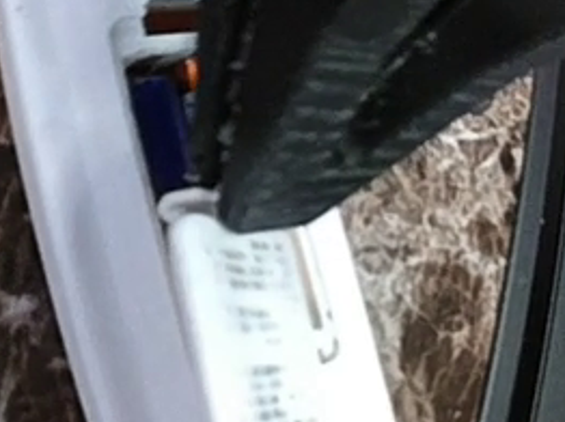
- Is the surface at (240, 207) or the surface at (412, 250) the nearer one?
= surface at (240, 207)
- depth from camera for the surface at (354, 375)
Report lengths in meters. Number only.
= 0.115
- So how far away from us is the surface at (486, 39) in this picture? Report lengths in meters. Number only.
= 0.079
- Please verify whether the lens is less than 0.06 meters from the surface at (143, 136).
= no
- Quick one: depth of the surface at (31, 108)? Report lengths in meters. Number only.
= 0.100
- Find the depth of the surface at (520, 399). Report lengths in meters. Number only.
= 0.162
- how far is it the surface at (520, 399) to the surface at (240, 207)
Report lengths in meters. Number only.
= 0.108
